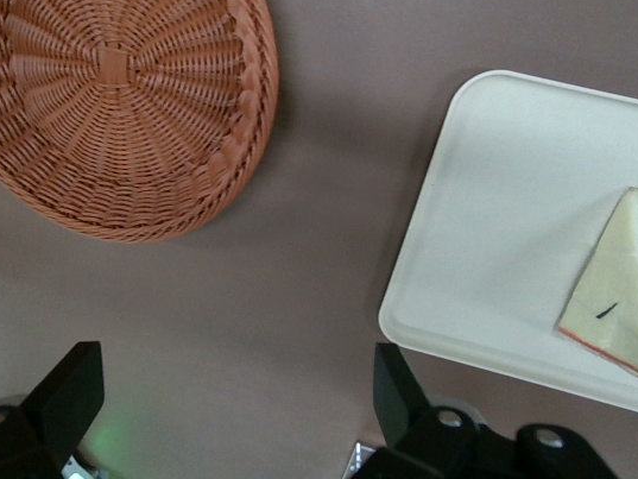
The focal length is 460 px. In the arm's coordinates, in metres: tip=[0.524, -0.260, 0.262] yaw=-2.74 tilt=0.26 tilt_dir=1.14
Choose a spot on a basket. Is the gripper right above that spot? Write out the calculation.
Basket: pixel (100, 62)
Going straight down, the gripper lands at: (318, 160)
Gap right in the picture ≈ -0.186 m
Gap up in the picture ≈ 0.086 m
Picture right, in the arm's axes = (cos(yaw), sin(yaw)) = (cos(-2.74), sin(-2.74)) = (-0.920, -0.391)
Picture up, in the arm's axes = (-sin(yaw), cos(yaw)) = (0.391, -0.920)
Move = gap right × picture right + gap up × picture up = -0.186 × (-0.920, -0.391) + 0.086 × (0.391, -0.920) = (0.205, -0.006) m
Goal = tip + move = (0.524, -0.260) + (0.205, -0.006) = (0.729, -0.266) m
Distance to move = √(0.205² + (-0.006)²) = 0.205 m
Lined up (within 0.02 m)? 0.205 ≥ 0.02, so no
